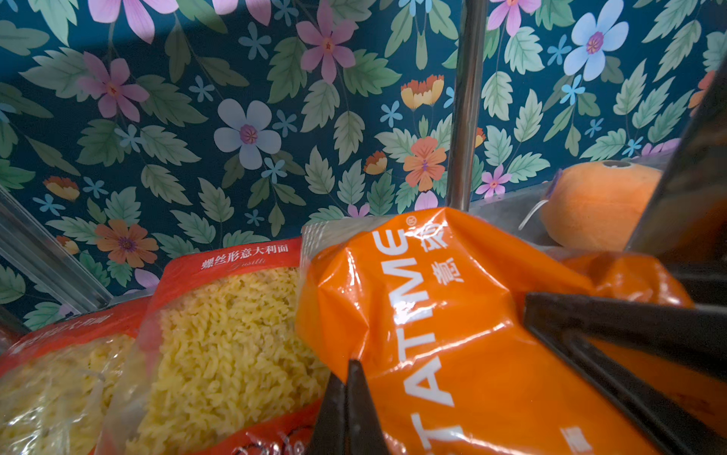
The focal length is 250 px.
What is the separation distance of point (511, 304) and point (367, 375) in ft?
0.206

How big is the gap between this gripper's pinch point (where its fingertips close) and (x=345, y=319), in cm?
1.9

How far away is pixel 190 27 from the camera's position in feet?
0.930

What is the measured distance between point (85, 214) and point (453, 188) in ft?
1.679

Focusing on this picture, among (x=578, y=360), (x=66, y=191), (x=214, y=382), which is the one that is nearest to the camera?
(x=578, y=360)

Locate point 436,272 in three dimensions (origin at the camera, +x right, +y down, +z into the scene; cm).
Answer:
(3.6, 1.6, 10.3)

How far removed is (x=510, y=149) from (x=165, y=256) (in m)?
0.604

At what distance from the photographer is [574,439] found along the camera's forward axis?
7.4cm

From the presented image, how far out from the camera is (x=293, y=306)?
19.2cm

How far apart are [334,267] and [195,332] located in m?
0.144

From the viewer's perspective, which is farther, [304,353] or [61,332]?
[61,332]

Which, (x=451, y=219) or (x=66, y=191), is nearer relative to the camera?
(x=451, y=219)

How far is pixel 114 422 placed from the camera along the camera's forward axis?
5.79 inches

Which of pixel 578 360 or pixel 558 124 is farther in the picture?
pixel 558 124

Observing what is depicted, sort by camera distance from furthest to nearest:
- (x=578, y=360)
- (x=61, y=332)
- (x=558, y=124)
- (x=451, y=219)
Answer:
(x=558, y=124)
(x=61, y=332)
(x=451, y=219)
(x=578, y=360)

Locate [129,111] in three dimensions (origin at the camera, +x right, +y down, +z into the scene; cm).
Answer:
(-27.4, -14.0, 31.6)

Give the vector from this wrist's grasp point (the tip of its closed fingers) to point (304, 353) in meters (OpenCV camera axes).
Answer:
(-0.028, 0.024, 0.072)

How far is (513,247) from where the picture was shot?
0.100 m

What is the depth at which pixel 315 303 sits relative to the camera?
9.7 cm

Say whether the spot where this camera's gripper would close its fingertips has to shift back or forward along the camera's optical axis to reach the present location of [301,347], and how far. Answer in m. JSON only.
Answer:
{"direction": "forward", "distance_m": 0.074}

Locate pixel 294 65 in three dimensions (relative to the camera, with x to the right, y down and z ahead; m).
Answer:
(-0.069, -0.195, 0.319)

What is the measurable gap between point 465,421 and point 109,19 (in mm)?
439

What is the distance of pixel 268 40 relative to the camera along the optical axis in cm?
30.1

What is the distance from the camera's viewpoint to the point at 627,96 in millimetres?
399

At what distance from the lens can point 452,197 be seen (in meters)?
0.267

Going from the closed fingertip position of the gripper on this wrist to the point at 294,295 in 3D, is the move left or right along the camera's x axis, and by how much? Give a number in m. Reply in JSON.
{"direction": "left", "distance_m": 0.042}

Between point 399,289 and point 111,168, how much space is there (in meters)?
0.438
